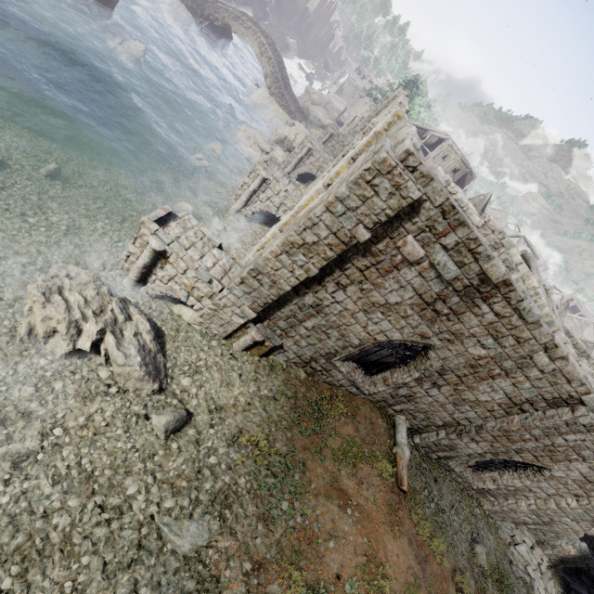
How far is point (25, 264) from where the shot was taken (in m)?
9.52

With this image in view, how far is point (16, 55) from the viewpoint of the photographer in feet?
50.0

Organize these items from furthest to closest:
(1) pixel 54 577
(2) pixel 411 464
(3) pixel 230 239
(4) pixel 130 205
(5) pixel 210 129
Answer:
(5) pixel 210 129
(3) pixel 230 239
(4) pixel 130 205
(2) pixel 411 464
(1) pixel 54 577

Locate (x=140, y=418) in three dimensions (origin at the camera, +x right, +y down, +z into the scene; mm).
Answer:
(-4373, 3387, 8305)

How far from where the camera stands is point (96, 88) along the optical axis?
59.2 ft

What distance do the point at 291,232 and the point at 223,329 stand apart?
4921mm

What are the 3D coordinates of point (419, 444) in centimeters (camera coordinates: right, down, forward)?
(494, 596, 1203)

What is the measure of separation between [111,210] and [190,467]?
37.0 feet

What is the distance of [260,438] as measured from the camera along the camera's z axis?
907 centimetres

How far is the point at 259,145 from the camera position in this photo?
25.7 meters

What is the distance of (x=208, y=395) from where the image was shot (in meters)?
9.58

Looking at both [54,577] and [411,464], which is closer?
[54,577]

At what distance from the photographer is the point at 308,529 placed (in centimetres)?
791

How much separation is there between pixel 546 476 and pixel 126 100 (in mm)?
29608

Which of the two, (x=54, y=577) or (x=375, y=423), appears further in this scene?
(x=375, y=423)

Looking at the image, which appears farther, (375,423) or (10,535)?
(375,423)

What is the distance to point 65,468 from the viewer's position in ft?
22.7

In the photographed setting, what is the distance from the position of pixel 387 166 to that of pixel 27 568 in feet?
35.6

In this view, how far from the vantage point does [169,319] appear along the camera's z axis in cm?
1097

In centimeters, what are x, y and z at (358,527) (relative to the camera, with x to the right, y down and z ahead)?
(170, 637, 820)

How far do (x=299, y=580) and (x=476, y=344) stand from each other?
25.3 feet

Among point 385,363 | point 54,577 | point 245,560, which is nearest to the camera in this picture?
point 54,577

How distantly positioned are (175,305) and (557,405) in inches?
524
